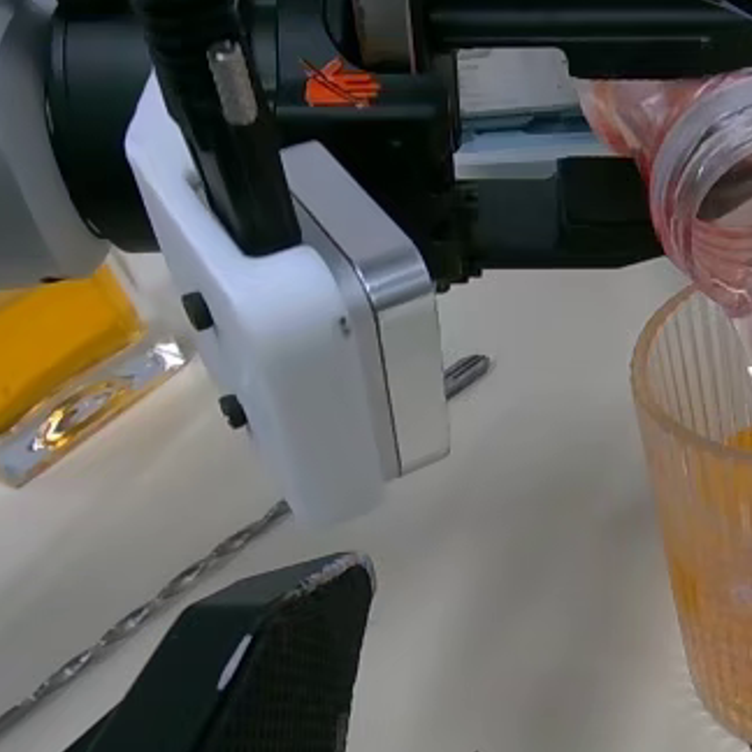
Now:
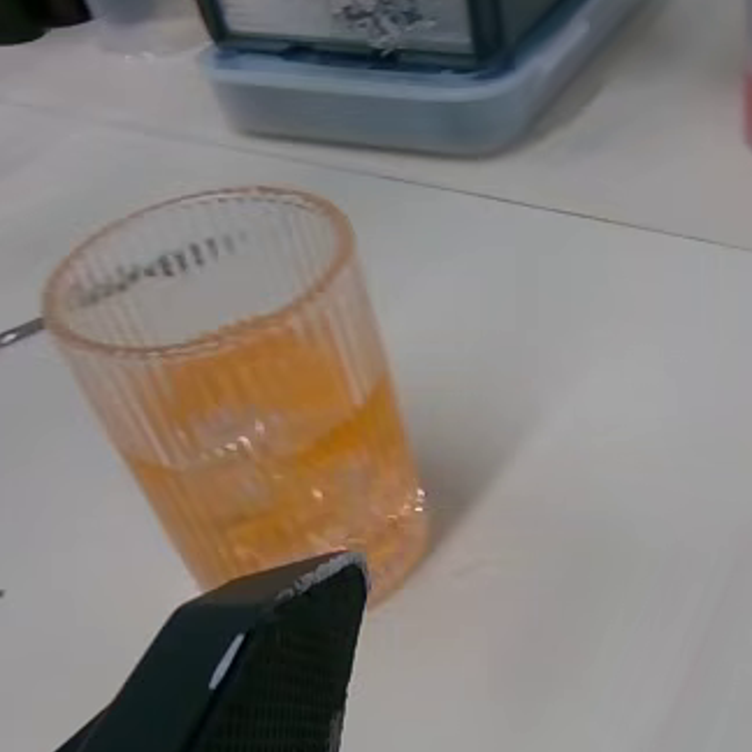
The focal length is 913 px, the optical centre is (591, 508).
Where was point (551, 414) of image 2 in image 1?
out of view
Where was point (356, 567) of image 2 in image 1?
on the gripper
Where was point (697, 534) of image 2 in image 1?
out of view
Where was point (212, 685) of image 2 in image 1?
on the gripper
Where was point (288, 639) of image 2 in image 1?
on the gripper
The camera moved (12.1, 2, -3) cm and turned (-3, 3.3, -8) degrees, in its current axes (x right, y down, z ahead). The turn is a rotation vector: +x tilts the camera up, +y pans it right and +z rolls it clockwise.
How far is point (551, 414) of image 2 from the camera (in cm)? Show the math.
Same point in image 1: out of view, so can't triangulate
Estimated depth ≈ 29.8 cm
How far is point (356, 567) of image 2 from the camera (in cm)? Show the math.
Same point in image 1: it moves with the camera, so can't triangulate
Estimated depth ≈ 9.9 cm
